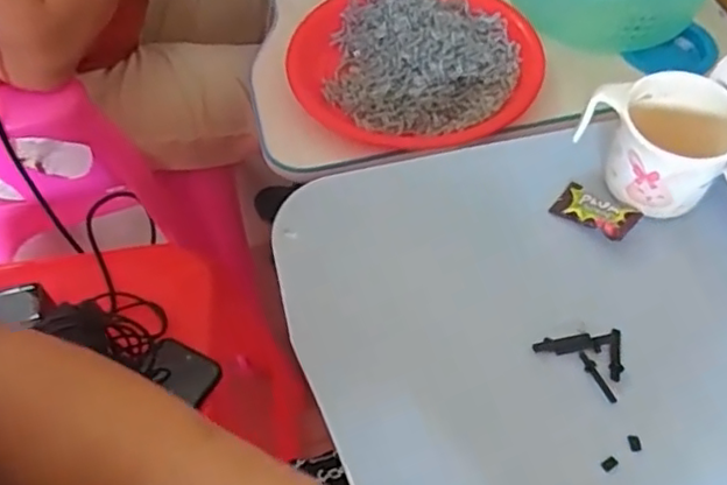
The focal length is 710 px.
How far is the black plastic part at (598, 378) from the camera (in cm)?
41.7
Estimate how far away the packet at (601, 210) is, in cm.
47.5
